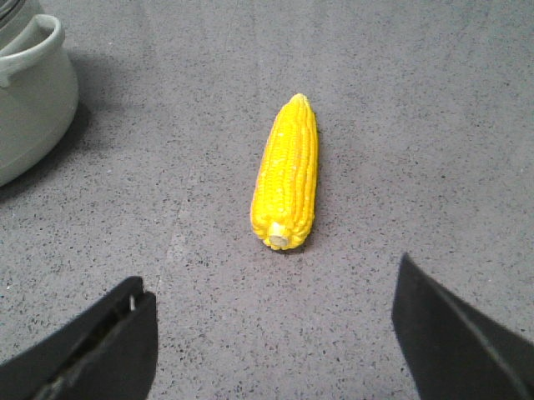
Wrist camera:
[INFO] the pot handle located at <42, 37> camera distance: 35 centimetres.
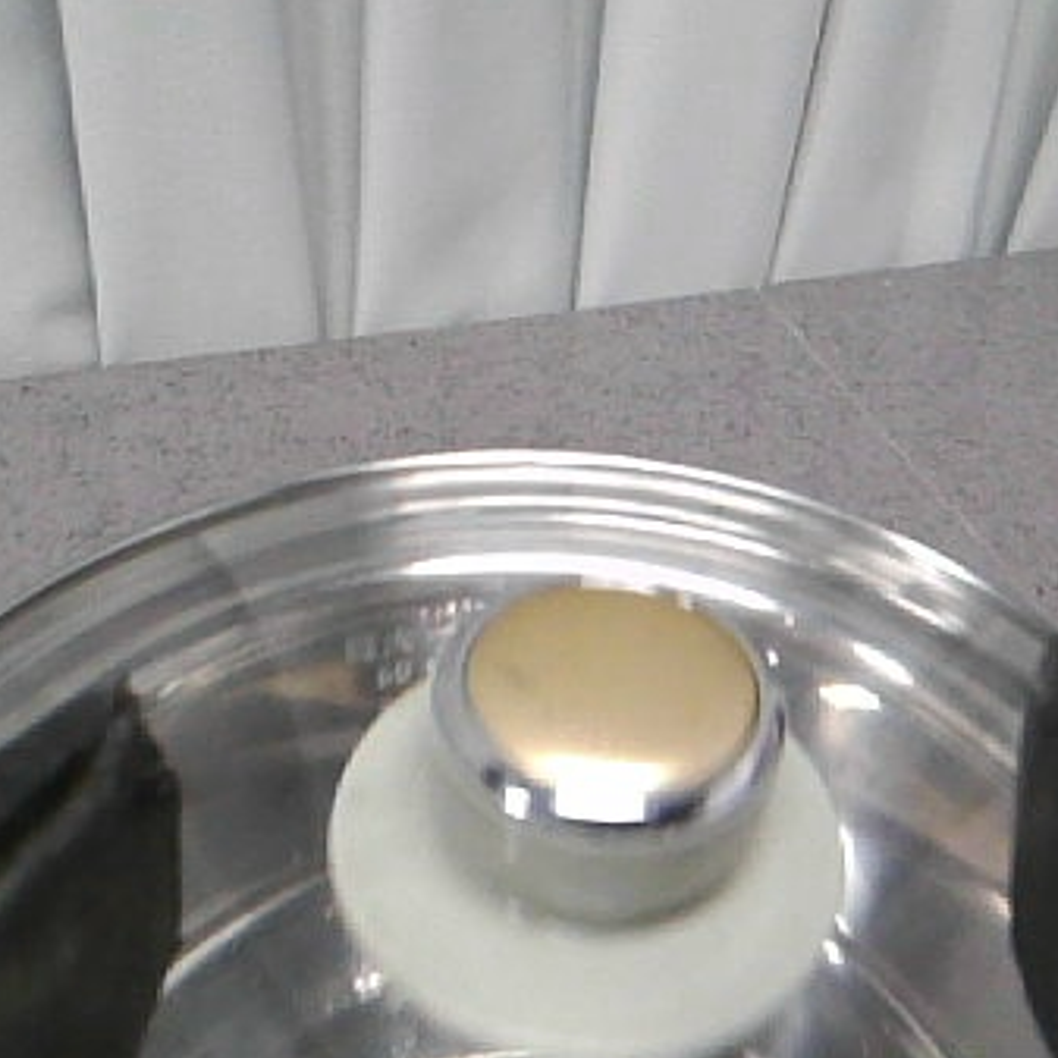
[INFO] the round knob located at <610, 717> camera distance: 19 centimetres.
